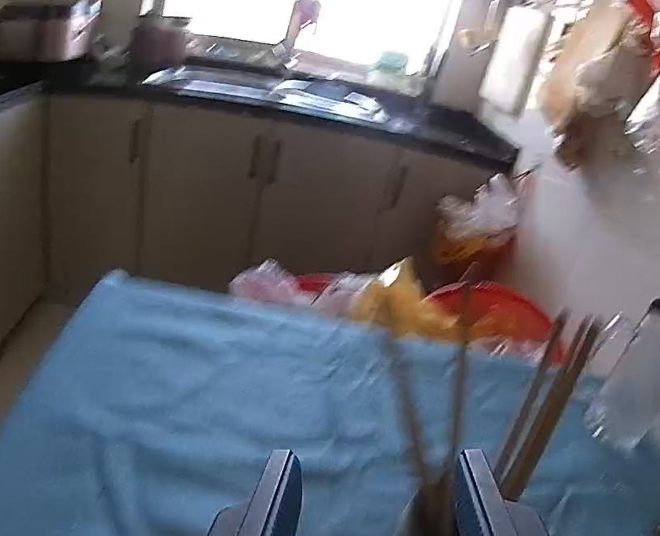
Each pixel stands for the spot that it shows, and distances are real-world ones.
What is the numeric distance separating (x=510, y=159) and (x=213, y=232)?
92.1 cm

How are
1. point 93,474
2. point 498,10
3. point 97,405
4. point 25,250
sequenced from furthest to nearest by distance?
point 498,10 → point 25,250 → point 97,405 → point 93,474

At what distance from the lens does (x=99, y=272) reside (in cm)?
158.0

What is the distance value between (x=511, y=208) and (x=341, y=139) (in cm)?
50.6

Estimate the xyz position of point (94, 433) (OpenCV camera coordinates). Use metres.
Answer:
(-0.195, 0.127, 0.360)

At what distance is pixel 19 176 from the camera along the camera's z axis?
1.260 metres

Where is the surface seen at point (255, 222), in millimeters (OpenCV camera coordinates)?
(-224, -139, 1500)

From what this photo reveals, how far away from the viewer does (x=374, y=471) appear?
39.5cm

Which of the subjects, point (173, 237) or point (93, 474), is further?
point (173, 237)

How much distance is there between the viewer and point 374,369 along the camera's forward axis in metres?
0.523

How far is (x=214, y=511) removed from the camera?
32.7cm

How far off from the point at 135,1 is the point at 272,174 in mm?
1000

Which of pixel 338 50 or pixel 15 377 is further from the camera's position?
pixel 338 50

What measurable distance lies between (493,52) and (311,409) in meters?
1.591

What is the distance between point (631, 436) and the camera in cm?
48.1

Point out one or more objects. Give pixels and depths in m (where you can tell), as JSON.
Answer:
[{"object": "clear bottle", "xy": [643, 378]}, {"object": "blue cloth", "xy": [137, 427], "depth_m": 0.379}]

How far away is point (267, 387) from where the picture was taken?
0.462 metres

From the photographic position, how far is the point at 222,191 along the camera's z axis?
57.23 inches
